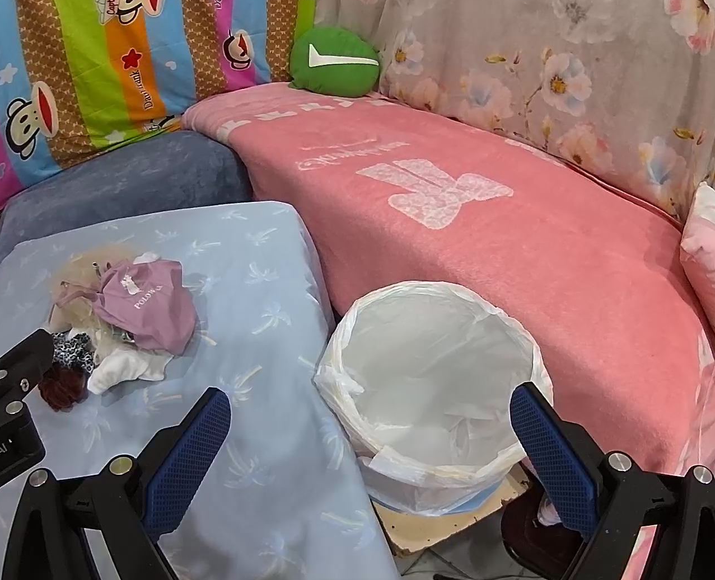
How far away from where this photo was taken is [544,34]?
2.080ft

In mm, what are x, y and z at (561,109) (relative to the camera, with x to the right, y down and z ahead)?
(551, -500, 732)

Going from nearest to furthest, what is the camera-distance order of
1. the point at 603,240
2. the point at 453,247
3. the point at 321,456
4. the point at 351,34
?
1. the point at 321,456
2. the point at 453,247
3. the point at 603,240
4. the point at 351,34

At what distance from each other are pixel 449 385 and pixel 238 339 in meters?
0.316

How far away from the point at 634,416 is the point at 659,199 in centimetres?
69.8

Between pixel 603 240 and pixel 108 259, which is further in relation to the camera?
pixel 603 240

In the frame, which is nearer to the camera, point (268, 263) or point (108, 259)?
point (108, 259)

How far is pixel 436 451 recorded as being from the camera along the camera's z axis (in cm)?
48.3

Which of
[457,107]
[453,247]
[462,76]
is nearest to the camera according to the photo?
[453,247]

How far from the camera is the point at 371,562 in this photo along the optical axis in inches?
8.13

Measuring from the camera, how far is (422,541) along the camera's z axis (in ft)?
1.320

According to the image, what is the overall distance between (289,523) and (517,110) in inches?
42.62

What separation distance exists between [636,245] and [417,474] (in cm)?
61.4

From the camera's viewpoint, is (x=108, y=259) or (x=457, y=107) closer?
(x=108, y=259)

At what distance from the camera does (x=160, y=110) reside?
89.3 centimetres

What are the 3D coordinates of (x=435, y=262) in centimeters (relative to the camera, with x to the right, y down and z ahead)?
(10.3, -3.7, 45.3)

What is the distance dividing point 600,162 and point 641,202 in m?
0.158

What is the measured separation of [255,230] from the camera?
52.8 cm

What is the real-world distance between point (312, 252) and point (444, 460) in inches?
15.08

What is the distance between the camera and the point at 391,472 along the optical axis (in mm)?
252

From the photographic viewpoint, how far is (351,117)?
90.7cm

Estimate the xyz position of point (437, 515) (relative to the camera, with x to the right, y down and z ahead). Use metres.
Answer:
(0.078, 0.228, 0.290)

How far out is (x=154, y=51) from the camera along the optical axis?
726 millimetres
